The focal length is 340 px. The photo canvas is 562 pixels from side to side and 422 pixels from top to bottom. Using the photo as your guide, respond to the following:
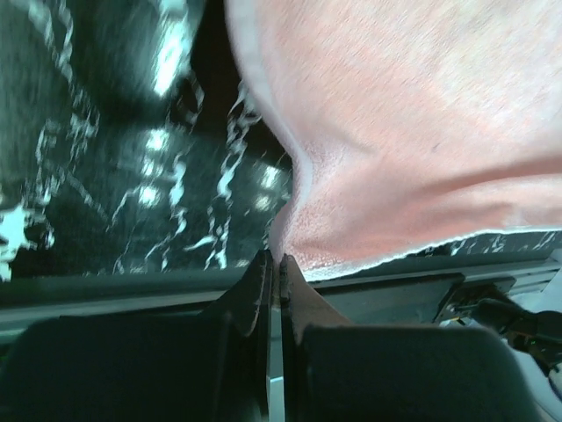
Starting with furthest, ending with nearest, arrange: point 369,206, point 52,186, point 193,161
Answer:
point 369,206, point 193,161, point 52,186

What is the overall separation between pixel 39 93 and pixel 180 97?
68 mm

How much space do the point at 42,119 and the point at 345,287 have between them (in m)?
0.312

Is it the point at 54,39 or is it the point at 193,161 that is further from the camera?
the point at 193,161

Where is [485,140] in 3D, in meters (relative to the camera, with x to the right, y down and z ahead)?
(0.189, -0.069, 0.315)

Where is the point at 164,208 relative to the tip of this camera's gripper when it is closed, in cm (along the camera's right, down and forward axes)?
(-7.6, -2.3, 7.7)

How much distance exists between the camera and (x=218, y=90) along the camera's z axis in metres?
0.202

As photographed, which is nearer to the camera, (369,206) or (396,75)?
(396,75)

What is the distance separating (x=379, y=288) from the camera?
0.408 meters

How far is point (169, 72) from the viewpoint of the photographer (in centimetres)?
18.5

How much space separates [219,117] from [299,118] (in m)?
0.053

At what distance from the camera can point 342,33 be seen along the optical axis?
0.215 metres

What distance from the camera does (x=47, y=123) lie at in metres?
0.171

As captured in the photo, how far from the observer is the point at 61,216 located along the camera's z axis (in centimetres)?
19.8

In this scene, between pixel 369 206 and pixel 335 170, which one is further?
pixel 369 206

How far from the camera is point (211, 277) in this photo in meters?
0.278

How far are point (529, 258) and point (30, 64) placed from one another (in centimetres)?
73.6

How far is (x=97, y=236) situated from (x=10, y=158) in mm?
63

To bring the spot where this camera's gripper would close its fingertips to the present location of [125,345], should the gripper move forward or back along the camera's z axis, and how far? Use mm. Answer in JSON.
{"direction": "back", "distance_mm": 117}

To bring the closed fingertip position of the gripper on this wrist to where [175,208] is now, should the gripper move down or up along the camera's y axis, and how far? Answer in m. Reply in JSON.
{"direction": "up", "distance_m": 0.023}

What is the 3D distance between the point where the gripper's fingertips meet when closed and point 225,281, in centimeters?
15.2

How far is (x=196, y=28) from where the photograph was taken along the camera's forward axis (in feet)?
0.591

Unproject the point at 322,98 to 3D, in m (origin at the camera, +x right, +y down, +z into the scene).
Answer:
(0.027, -0.078, 0.231)

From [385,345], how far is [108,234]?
0.724ft

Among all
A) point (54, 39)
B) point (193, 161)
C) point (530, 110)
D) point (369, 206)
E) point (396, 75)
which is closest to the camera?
point (54, 39)

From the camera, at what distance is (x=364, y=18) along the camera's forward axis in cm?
21.6

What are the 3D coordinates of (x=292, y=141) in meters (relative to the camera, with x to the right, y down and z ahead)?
(0.007, -0.049, 0.232)
